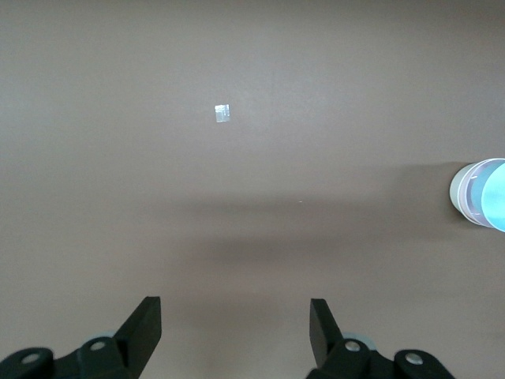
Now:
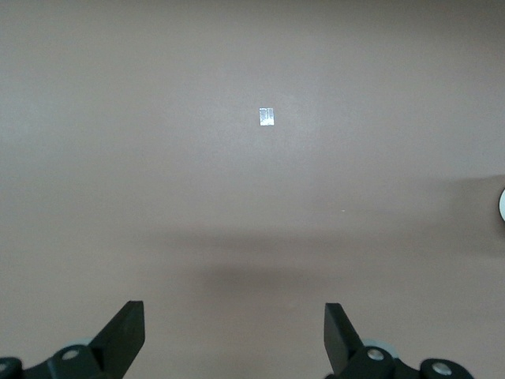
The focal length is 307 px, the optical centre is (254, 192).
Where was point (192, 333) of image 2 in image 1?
[165, 318]
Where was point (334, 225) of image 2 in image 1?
[292, 215]
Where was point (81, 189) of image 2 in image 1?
[51, 190]
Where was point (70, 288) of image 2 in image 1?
[50, 281]
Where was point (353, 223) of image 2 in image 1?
[310, 212]
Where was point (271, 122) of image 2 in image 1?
[227, 119]
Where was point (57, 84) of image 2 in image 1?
[16, 87]
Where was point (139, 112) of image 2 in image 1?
[99, 113]
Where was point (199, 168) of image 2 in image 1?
[160, 165]
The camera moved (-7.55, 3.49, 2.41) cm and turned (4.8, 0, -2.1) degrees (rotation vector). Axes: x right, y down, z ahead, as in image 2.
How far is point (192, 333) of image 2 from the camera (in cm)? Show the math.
Match in image 1: (165, 318)
Lens distortion: small
Without the rotation = (165, 318) rotated by (-4.8, 0, 2.1) degrees = (156, 346)
Disparity in x = 156 - 192 = -36 px
Pixels from centre = 156 - 254 = -98 px
Depth = (focal length * move right - pixels from centre * move ahead) / disparity = (307 * (-7.55) - (-98) * 2.41) / (-36) = (-2317.85 - (-236.18)) / (-36) = -2081.67 / (-36) = 57.8 cm
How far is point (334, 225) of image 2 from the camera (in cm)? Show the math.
Match in image 1: (292, 215)
Lens distortion: small
Without the rotation = (292, 215) rotated by (-4.8, 0, 2.1) degrees = (291, 242)
Disparity in x = 291 - 334 = -43 px
Pixels from centre = 291 - 254 = 37 px
Depth = (focal length * move right - pixels from centre * move ahead) / disparity = (307 * (-7.55) - 37 * 2.41) / (-43) = (-2317.85 - 89.17) / (-43) = -2407.02 / (-43) = 56.0 cm
